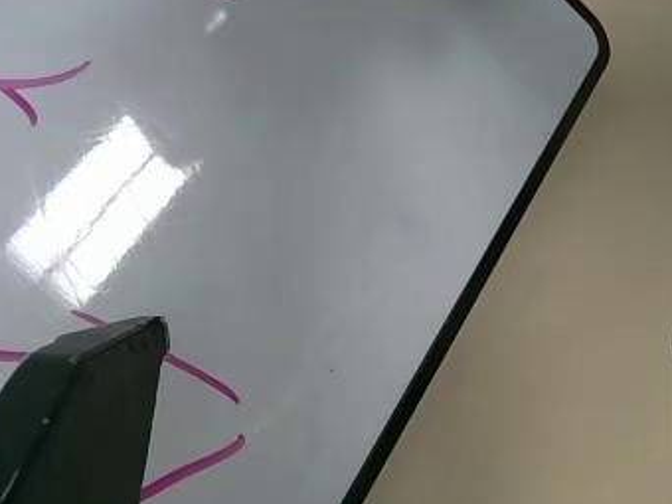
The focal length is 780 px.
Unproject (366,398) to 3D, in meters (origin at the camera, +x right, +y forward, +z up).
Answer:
(0.007, 0.185, -0.035)

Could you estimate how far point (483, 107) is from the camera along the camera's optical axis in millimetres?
228

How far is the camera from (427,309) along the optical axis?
19.9 centimetres

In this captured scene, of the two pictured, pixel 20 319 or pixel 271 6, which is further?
pixel 271 6

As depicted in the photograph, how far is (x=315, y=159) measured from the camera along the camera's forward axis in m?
0.200

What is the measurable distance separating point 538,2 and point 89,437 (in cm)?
21.9

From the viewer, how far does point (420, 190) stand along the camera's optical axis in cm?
21.0

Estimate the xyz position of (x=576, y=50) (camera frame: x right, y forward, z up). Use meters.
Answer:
(0.078, 0.252, 0.065)

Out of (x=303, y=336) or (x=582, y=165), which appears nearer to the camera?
(x=303, y=336)

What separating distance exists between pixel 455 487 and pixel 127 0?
0.141 meters

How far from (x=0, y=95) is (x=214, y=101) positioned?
4.8 centimetres

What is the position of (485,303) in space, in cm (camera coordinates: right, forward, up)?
(4.0, 20.8, -1.4)

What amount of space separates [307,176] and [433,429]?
0.230 feet

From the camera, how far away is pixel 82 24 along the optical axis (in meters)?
0.185

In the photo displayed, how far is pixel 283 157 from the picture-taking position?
19.6 centimetres

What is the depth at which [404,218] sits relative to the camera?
0.205 meters

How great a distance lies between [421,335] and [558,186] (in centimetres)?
7.0

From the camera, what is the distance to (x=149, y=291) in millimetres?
172

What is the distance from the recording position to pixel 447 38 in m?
0.230

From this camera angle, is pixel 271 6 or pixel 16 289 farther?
pixel 271 6

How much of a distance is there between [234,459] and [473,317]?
0.246ft
